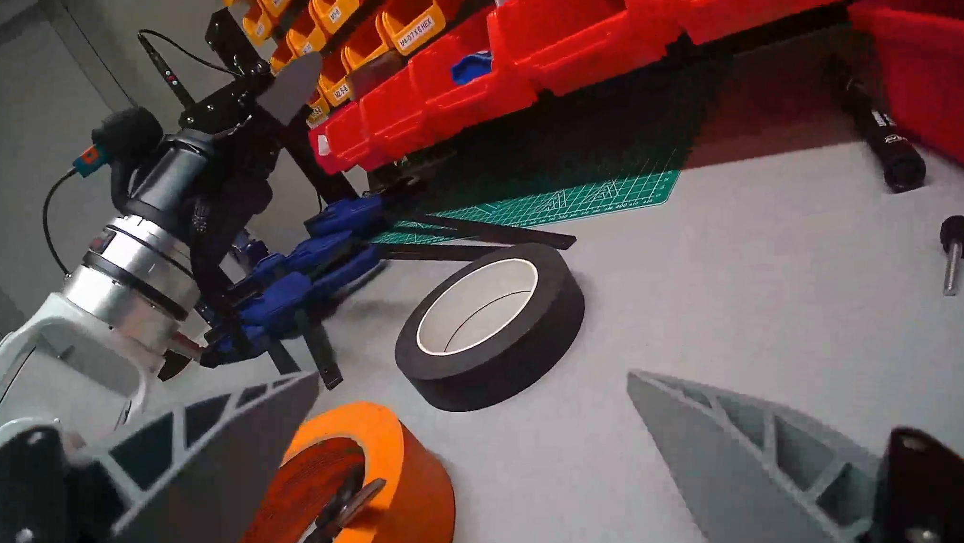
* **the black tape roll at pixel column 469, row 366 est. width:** 3.9 inches.
